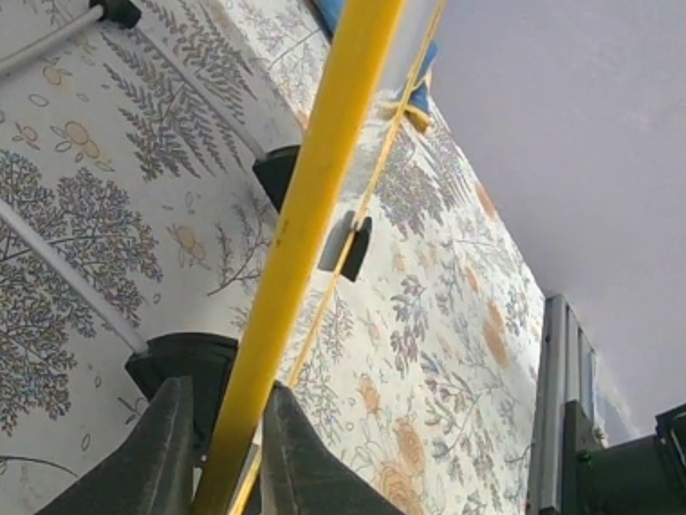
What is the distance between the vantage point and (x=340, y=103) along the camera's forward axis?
0.101 m

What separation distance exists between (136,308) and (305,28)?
353 millimetres

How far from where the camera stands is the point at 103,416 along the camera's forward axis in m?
0.234

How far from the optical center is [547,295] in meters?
0.894

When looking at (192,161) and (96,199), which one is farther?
(192,161)

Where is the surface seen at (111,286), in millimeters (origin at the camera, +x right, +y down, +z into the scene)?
(-82, 10, 265)

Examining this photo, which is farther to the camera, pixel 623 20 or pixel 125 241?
pixel 623 20

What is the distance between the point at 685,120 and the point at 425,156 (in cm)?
29.0

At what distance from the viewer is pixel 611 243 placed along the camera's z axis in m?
0.863

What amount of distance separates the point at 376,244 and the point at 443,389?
0.100 m

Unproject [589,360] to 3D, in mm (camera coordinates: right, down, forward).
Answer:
(259, 111, 863)

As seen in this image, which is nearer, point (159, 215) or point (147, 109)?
point (159, 215)

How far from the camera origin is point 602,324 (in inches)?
35.25

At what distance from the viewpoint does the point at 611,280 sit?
87.7 centimetres

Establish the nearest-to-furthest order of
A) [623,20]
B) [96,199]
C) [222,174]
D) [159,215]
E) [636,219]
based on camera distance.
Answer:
[96,199] < [159,215] < [222,174] < [623,20] < [636,219]

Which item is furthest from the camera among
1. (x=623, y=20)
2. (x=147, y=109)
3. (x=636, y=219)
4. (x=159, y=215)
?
(x=636, y=219)

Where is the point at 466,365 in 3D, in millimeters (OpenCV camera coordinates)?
(82, 75, 542)

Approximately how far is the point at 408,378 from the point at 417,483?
68mm

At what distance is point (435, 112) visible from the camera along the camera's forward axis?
2.563ft

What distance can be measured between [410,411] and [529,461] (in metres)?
0.174

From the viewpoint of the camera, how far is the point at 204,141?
1.206 feet

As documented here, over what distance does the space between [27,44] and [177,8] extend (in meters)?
0.135

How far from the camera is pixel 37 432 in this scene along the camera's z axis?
21.0cm
